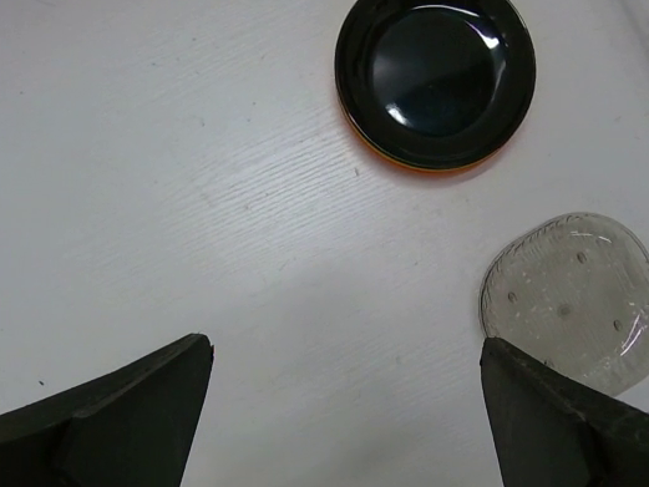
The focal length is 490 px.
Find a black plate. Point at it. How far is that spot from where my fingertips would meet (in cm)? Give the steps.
Where the fingertips would meet: pixel (342, 347), depth ≈ 14.9 cm
Black plate: pixel (435, 64), depth ≈ 37.1 cm
Ahead = object depth - fingertip depth = 37.1 - 14.9 = 22.2 cm
Right of the fingertips ≈ 6.2 cm
Down from the fingertips ≈ -19.1 cm
Straight-line distance = sqrt(ahead^2 + right^2 + down^2) = sqrt(22.2^2 + 6.2^2 + (-19.1)^2) = 29.9 cm
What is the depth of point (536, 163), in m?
0.391
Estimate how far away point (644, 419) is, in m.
0.082
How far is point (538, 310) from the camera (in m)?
0.391
